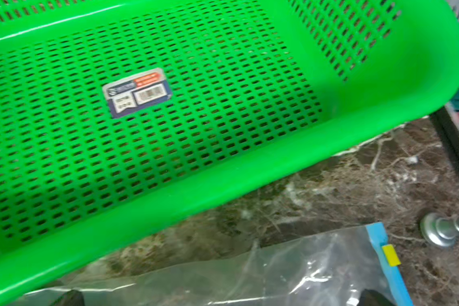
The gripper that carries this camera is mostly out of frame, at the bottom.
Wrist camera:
How far left or right of the fingertips is the sticker seen at <136, 93>? I need it in mm. Return JSON. Use signs: + is left.
=> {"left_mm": 76}
How far from the tips of my gripper is the silver chess pawn seen at <449, 230>? I need it in mm. Return JSON.
=> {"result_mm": 227}
Forward gap along the gripper's axis between gripper tips and the sticker seen at <136, 93>? I need it in mm. Return JSON.
=> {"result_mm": 176}
Tell me the up/down offset of the sticker seen at <136, 93> relative to the end effector's line of sight in the wrist image. I need it in mm. Return JSON. Positive means up.
=> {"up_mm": 20}
